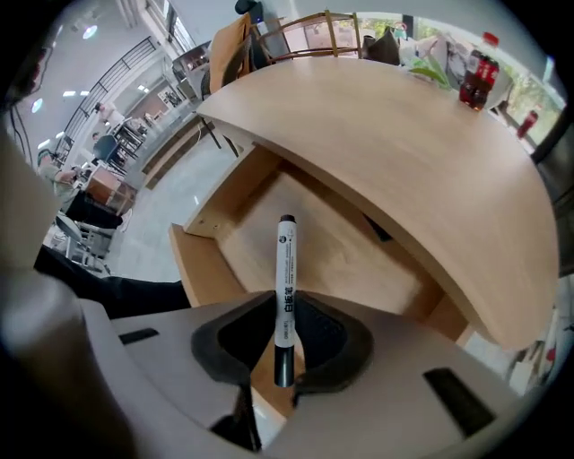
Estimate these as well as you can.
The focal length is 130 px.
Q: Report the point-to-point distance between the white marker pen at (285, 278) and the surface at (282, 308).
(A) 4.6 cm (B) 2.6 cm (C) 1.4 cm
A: B
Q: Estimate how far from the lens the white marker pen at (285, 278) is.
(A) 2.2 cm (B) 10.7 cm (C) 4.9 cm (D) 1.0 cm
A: B
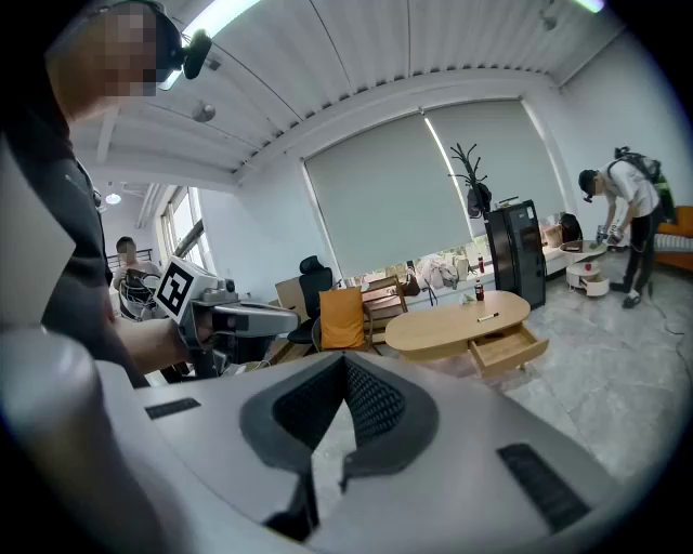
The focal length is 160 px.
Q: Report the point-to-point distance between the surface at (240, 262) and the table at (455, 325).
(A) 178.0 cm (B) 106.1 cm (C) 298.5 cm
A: C
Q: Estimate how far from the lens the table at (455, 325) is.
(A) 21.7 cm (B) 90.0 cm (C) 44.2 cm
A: B
